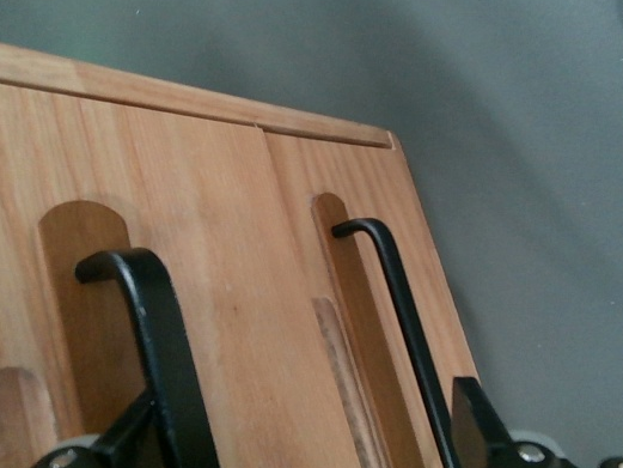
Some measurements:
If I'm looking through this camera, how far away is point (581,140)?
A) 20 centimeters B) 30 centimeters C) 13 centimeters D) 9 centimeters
B)
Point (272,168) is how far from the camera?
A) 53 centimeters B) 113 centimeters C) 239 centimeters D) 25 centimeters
D)
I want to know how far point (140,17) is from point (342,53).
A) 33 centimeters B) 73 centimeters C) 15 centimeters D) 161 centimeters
A)
